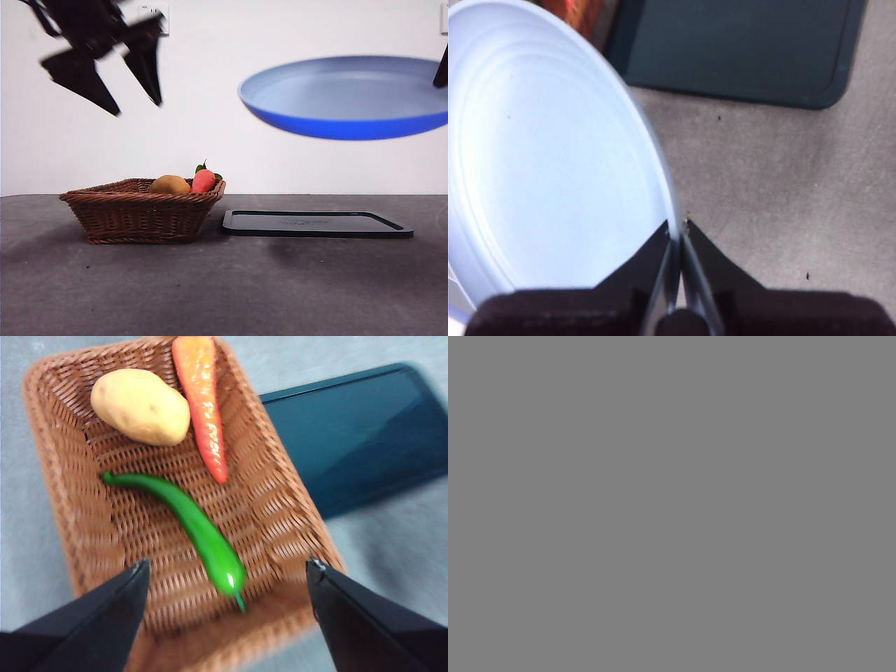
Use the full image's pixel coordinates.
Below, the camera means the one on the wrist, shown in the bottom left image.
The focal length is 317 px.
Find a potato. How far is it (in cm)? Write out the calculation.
Pixel: (140, 405)
Edges: (99, 378), (186, 434)
Apparent size = √((186 - 99)² + (434 - 378)²) = 103 px
True size ≈ 9.3 cm
Distance from the camera = focal length × true size / apparent size = 317 × 9.3 / 103 = 28.6 cm
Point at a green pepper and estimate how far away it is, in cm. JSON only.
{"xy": [189, 521], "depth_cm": 27.7}
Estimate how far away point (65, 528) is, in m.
0.232
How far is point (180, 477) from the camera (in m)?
0.322
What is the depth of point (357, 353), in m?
0.428
